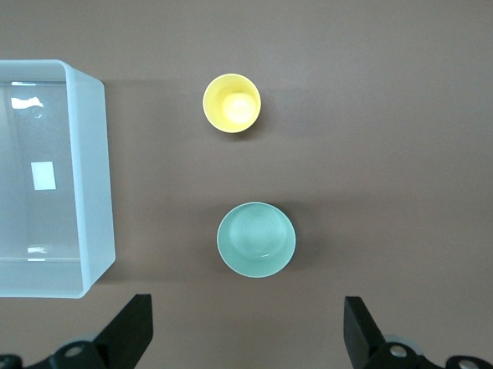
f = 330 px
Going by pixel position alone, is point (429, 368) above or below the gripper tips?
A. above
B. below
B.

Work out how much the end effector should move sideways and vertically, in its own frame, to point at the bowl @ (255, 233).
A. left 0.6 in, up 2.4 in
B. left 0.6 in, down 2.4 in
B.

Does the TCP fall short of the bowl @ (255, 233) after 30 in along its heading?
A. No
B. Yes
A.

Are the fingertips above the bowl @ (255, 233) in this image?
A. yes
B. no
B.

